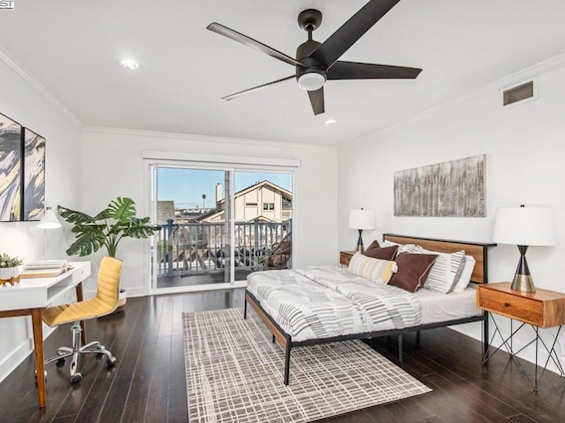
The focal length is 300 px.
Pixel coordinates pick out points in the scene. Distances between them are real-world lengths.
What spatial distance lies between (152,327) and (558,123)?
4444mm

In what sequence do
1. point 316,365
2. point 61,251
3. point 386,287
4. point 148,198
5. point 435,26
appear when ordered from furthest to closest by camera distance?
point 148,198
point 61,251
point 386,287
point 316,365
point 435,26

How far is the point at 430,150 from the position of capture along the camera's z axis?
151 inches

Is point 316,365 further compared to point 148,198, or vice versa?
point 148,198

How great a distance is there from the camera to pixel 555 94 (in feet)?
8.71

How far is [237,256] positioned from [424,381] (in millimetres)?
3676

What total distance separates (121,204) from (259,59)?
286 cm

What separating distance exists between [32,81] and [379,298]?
387 centimetres

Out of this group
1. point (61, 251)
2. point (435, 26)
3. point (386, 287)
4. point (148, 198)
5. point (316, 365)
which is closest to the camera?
point (435, 26)

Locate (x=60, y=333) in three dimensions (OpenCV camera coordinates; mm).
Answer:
(-2441, 1344, 3212)

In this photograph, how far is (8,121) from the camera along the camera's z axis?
8.11 ft

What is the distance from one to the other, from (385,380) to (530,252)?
178 centimetres

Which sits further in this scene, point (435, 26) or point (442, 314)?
point (442, 314)

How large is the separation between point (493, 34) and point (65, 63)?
346 cm

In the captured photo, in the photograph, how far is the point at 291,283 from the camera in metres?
3.26

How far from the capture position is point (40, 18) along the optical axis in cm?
196

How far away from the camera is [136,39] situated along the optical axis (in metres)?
2.20

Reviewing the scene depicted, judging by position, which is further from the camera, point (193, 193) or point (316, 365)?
point (193, 193)

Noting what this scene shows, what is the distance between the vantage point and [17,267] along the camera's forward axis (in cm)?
212

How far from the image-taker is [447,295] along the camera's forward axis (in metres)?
2.94

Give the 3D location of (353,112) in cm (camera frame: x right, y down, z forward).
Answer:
(91, -128, 394)

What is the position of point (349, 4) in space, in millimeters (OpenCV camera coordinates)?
(412, -1290, 1882)

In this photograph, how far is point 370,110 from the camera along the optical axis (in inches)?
152
